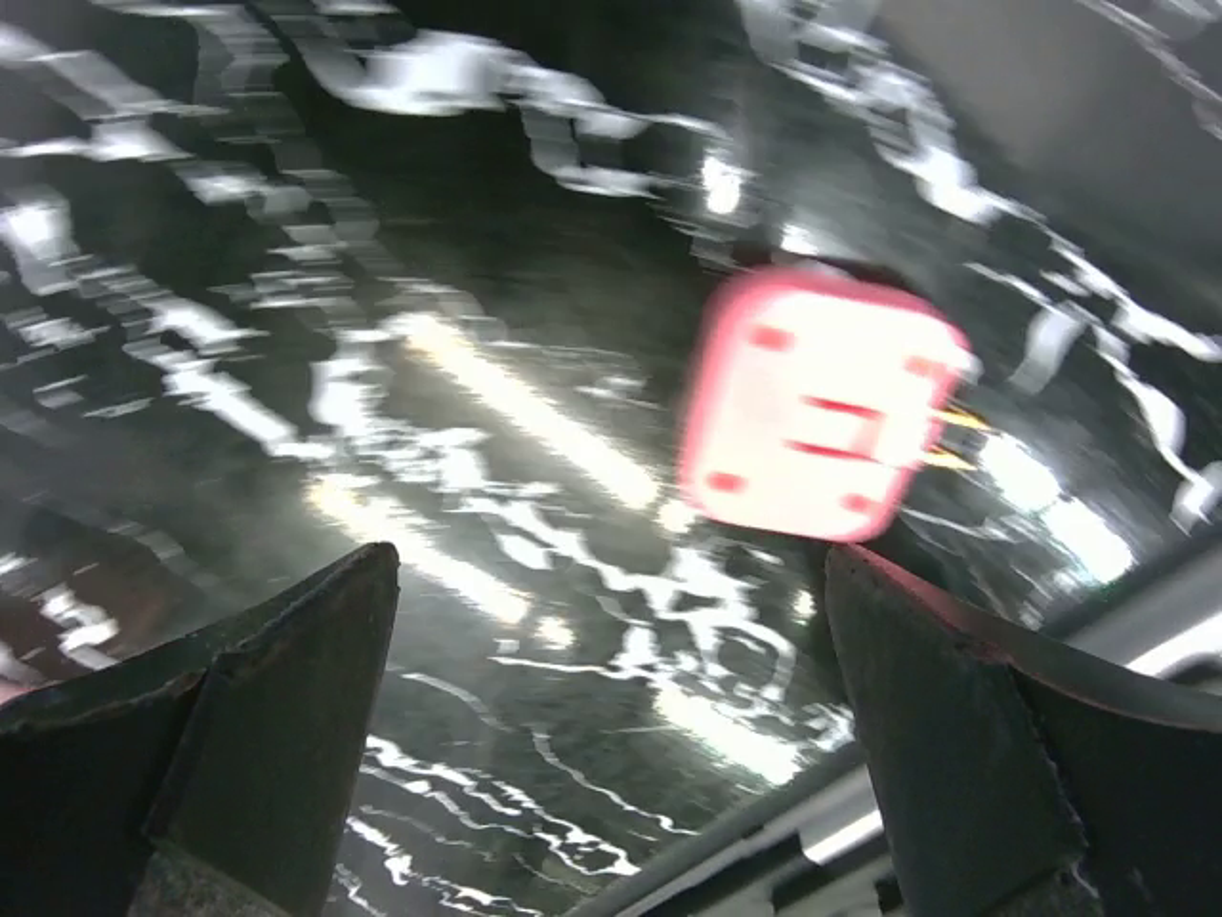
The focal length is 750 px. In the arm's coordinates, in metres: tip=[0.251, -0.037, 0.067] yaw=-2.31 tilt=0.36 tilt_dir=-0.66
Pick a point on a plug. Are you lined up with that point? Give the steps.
Plug: pixel (825, 402)
Where the gripper would land: (619, 427)
Error right in the image ≈ 0.050 m
Error up in the image ≈ 0.015 m
Image right, in the arm's axes = (cos(yaw), sin(yaw)) = (cos(-2.31), sin(-2.31)) = (-0.674, -0.739)
Image up, in the arm's axes = (-sin(yaw), cos(yaw)) = (0.739, -0.674)
Move = error right × image right + error up × image up = 0.050 × (-0.674, -0.739) + 0.015 × (0.739, -0.674) = (-0.023, -0.047) m
New position = tip + move = (0.251, -0.037) + (-0.023, -0.047) = (0.228, -0.084) m
Length of the move = √((-0.023)² + (-0.047)²) = 0.052 m
Lined up (within 0.02 m)? 0.052 ≥ 0.02, so no
